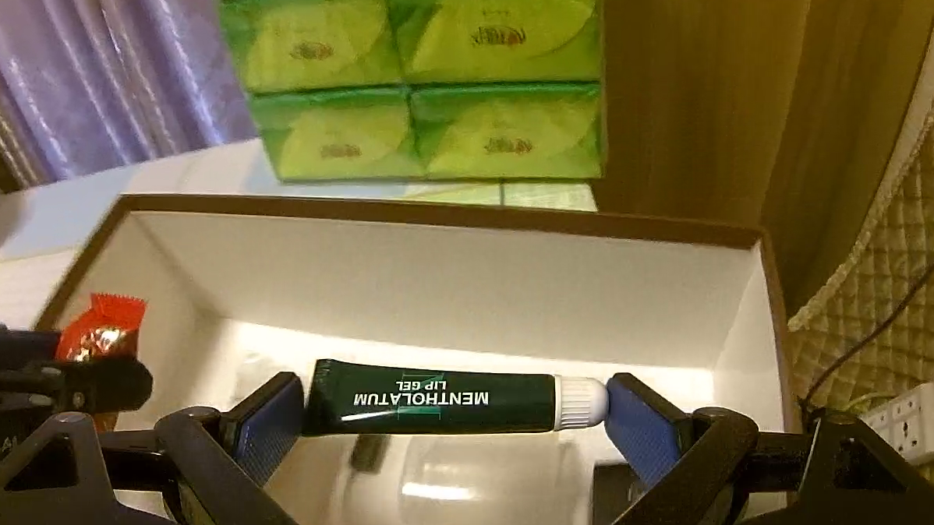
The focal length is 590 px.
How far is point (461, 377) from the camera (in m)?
0.139
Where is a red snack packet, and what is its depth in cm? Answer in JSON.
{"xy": [107, 330], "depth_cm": 18.1}
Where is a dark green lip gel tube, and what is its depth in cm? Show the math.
Location: (349, 397)
Edges: (455, 371), (455, 433)
Apparent span = 433 − 371 = 62 px
True span ≈ 1.5 cm
Depth = focal length × true span ÷ apparent span = 590 × 1.5 ÷ 62 = 14.3 cm
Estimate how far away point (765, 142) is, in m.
0.574
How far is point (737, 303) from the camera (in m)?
0.254
